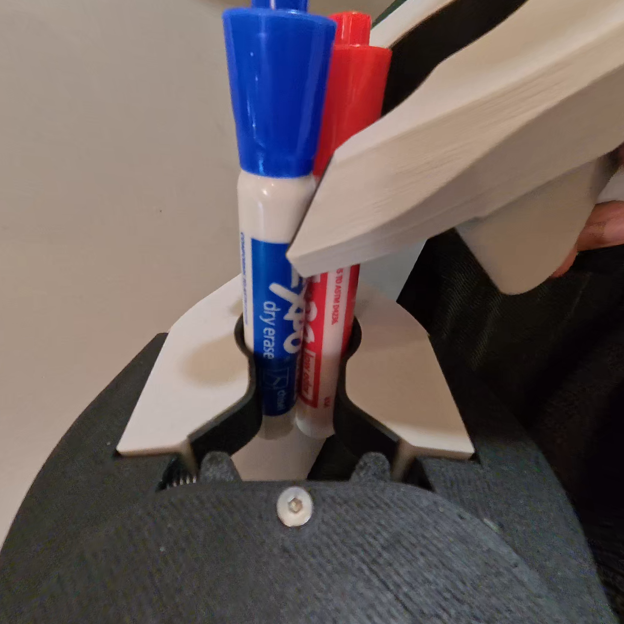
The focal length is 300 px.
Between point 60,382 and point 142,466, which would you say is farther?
point 60,382

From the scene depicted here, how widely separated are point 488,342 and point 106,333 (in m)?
0.25

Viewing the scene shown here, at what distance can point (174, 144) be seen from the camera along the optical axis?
177mm

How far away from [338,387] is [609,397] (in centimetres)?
19.7

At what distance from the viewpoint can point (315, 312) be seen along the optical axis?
0.279 ft

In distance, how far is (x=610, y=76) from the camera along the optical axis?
1.53 inches

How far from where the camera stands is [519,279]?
77mm

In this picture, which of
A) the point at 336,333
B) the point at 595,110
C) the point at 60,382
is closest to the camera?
the point at 595,110

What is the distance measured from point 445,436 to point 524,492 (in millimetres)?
15

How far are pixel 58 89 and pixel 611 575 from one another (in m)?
0.38

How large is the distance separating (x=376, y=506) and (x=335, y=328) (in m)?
0.05

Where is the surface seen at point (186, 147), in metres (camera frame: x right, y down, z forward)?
(-0.077, -0.100, 0.177)

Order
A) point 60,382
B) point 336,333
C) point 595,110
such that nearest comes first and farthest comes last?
point 595,110 < point 336,333 < point 60,382

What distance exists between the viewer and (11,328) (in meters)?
0.16

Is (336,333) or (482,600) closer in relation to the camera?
(482,600)

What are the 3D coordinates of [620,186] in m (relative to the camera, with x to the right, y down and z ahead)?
(0.104, -0.043, 0.106)

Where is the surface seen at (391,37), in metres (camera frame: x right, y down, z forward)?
(0.020, -0.070, 0.074)

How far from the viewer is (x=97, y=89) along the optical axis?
0.578ft

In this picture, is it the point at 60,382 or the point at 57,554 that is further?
the point at 60,382

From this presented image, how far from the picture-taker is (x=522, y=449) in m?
0.07

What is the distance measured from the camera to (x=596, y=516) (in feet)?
0.52

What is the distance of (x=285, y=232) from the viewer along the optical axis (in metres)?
0.06

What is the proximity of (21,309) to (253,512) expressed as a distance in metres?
0.19
